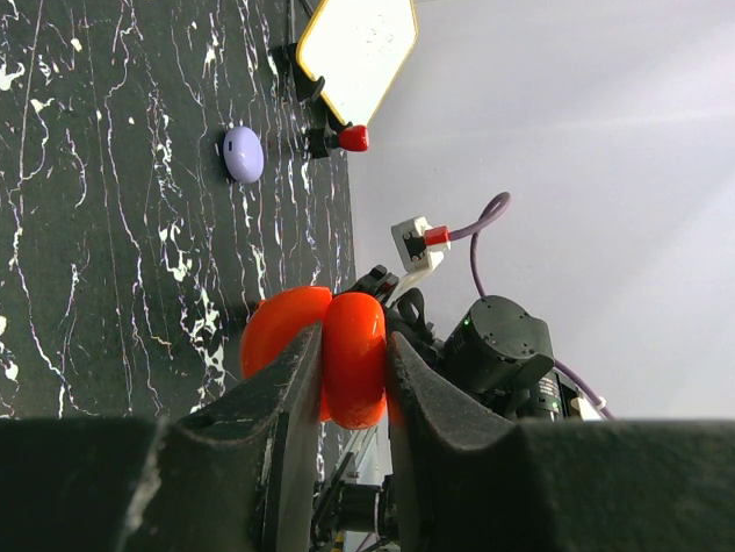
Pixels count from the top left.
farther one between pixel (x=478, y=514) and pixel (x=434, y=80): Pixel (x=434, y=80).
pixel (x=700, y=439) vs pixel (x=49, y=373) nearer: Pixel (x=700, y=439).
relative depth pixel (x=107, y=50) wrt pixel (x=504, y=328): -7 centimeters.
